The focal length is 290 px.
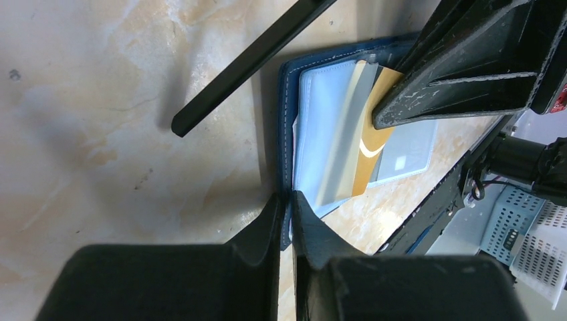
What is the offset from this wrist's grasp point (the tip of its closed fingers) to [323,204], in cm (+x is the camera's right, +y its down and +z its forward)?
(2.0, 0.6, 1.8)

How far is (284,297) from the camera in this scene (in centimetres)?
11.6

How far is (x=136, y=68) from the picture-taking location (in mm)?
88

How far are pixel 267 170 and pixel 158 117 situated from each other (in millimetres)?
59

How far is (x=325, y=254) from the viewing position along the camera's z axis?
73mm

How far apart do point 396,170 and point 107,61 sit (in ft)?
0.700

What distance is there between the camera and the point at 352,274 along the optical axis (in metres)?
0.032

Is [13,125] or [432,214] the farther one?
[432,214]

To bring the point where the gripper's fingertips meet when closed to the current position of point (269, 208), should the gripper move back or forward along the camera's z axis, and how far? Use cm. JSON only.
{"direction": "back", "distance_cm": 3.2}

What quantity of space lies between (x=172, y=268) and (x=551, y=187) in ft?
1.632

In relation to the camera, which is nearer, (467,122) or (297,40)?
(297,40)

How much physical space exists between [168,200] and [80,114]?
43 millimetres

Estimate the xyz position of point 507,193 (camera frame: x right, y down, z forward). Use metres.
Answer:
(0.563, 0.085, 0.732)

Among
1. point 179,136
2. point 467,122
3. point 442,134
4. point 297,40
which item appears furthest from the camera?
point 467,122

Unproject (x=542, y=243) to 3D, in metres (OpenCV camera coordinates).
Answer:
(0.596, 0.193, 0.669)

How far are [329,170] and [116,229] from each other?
0.335 feet

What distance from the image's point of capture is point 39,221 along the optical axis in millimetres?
85

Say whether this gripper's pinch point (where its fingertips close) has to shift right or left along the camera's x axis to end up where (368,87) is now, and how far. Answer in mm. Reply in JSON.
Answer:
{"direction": "right", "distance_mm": 43}

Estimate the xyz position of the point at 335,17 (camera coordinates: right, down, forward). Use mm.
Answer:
(22, -67, 136)

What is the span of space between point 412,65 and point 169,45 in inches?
4.77

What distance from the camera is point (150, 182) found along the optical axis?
10.3cm

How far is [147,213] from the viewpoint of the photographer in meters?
0.107

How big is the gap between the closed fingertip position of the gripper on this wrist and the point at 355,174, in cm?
4.9

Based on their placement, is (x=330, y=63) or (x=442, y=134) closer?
(x=330, y=63)

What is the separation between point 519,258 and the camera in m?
0.736

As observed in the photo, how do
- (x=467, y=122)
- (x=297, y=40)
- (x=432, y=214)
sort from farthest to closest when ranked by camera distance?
(x=432, y=214) → (x=467, y=122) → (x=297, y=40)

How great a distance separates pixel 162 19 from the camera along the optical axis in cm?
8.7
